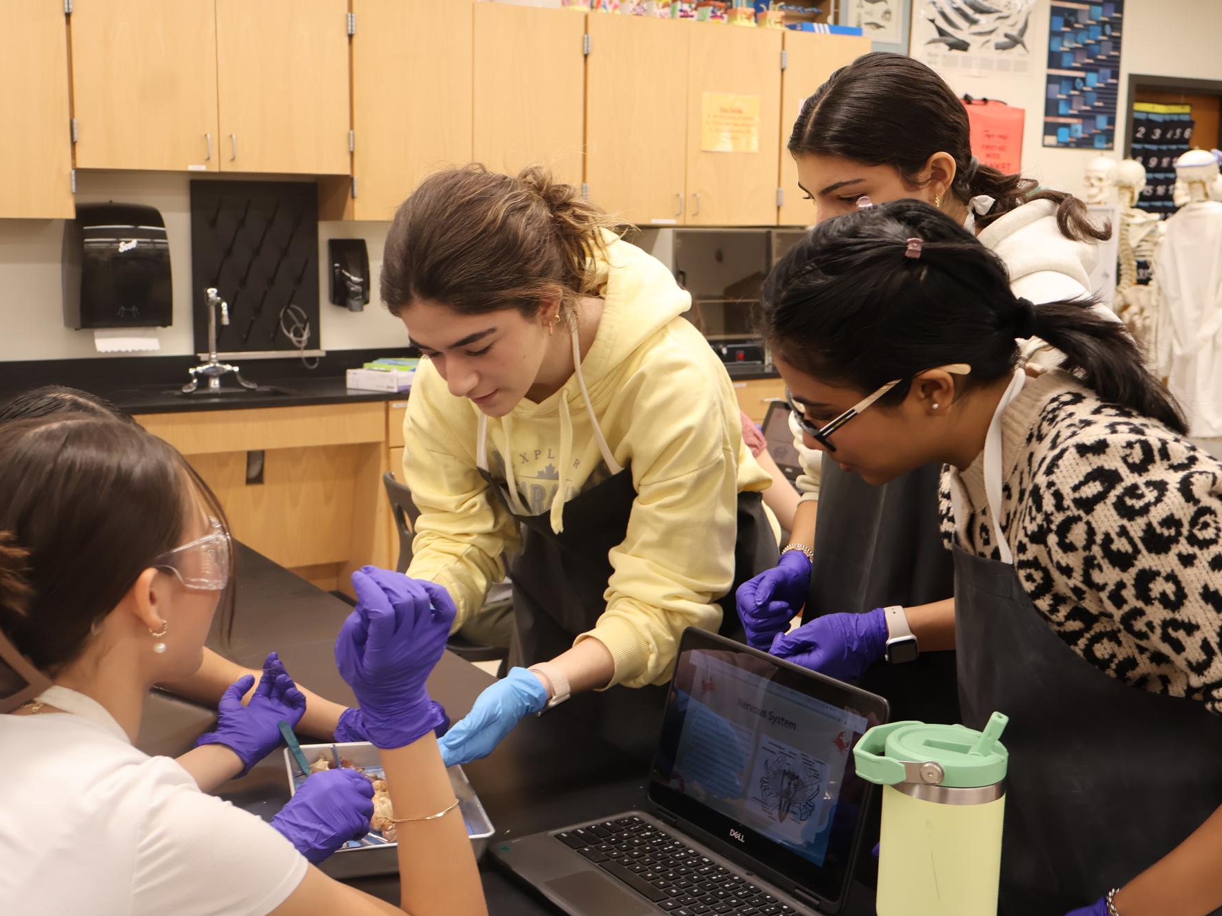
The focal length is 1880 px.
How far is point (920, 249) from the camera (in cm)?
165.2
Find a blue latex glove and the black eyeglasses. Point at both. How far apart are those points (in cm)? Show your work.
Blue latex glove: pixel (393, 652), depth ≈ 165.0 cm
Black eyeglasses: pixel (858, 408), depth ≈ 168.7 cm
Offset in the image plane ≈ 46.7 cm
Depth offset = 168.7 - 165.0 = 3.7 cm
Straight-line distance = √(offset in the image plane² + depth offset²) = √(46.7² + 3.7²) = 46.8 cm
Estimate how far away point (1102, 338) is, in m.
1.66
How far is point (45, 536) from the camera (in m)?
1.54
